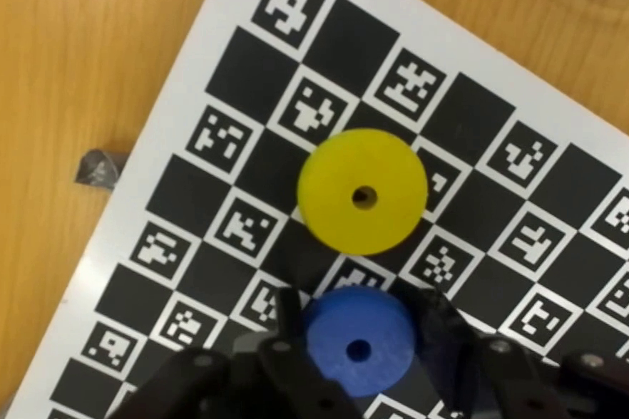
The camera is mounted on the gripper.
- Is the holed yellow disc @ x=363, y=182 less broad than 2.4 cm?
- no
- To end up at the holed yellow disc @ x=363, y=182, should the checkered marker board @ x=563, y=241 be nudged left or right?
- left
